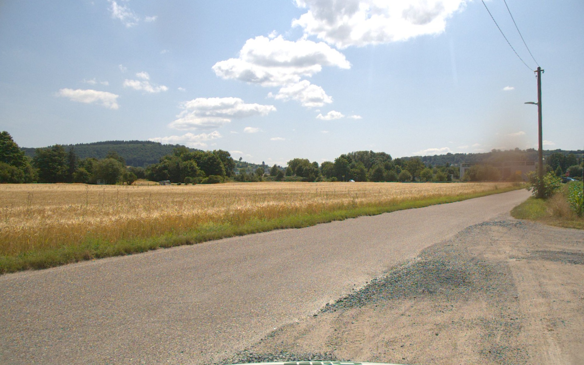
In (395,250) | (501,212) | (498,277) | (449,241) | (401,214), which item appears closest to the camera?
(498,277)

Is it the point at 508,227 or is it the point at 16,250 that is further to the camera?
the point at 508,227

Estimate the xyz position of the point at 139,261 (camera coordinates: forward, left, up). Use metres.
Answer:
(8.53, 2.74, -1.35)

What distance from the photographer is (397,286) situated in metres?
6.84

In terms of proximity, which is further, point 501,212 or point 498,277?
point 501,212

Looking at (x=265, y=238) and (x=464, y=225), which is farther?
(x=464, y=225)

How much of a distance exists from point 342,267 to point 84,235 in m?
5.55

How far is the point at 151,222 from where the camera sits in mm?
11805

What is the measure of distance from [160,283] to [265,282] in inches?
56.9

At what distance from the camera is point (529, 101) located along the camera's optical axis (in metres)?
32.2

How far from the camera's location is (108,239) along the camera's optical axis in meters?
10.5

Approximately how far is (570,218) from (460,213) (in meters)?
4.66

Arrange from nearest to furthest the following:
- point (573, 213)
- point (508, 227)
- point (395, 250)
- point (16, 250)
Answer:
point (16, 250)
point (395, 250)
point (508, 227)
point (573, 213)

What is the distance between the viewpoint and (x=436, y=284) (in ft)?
22.8

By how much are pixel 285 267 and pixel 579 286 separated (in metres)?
4.32

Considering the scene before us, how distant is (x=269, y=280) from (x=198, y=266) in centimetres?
151

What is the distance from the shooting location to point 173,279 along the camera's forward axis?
7024mm

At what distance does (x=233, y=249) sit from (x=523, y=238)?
23.4 ft

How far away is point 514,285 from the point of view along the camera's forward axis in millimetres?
6764

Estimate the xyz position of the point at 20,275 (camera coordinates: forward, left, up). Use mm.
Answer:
(7314, 4114, -1356)

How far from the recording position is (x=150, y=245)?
9.70m

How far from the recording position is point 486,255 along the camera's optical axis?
9.45m

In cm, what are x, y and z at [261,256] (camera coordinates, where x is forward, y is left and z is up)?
(925, 67, -137)
